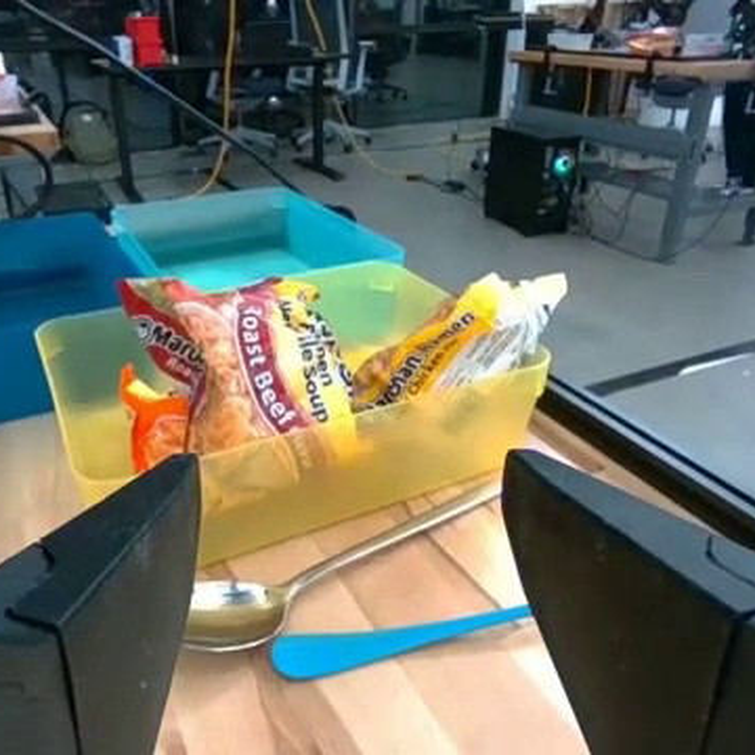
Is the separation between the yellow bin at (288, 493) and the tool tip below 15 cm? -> No
